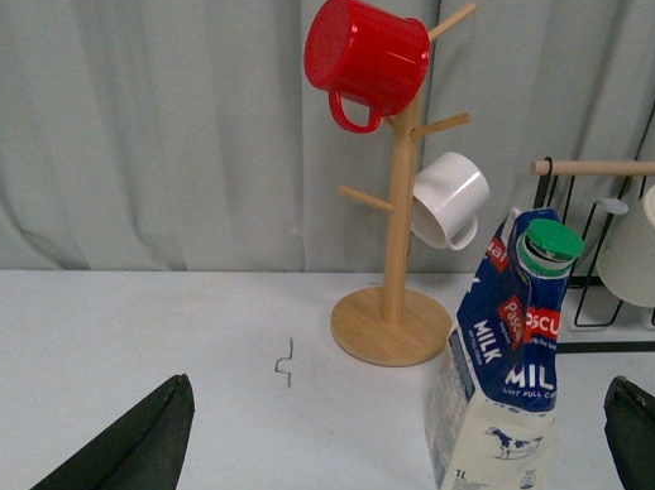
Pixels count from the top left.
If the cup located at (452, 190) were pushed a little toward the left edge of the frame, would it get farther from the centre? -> no
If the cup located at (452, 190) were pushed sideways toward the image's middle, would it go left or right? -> left
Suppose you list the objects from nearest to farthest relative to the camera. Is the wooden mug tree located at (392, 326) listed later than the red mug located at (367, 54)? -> yes
